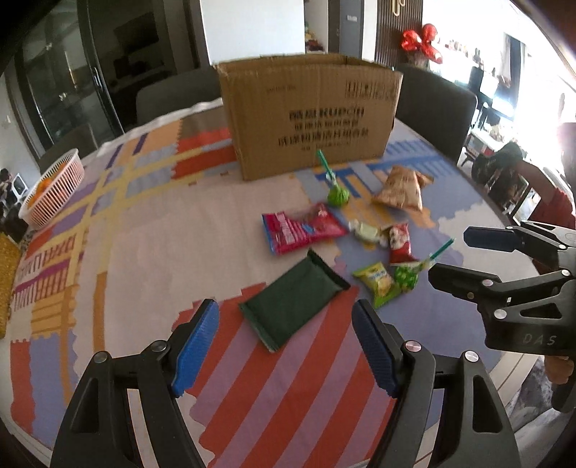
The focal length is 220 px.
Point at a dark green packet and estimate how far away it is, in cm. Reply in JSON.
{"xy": [277, 312], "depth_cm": 18.2}
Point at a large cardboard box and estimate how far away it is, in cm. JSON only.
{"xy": [288, 106], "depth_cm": 21.4}
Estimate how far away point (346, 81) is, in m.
0.198
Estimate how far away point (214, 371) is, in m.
0.160
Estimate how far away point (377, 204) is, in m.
0.260
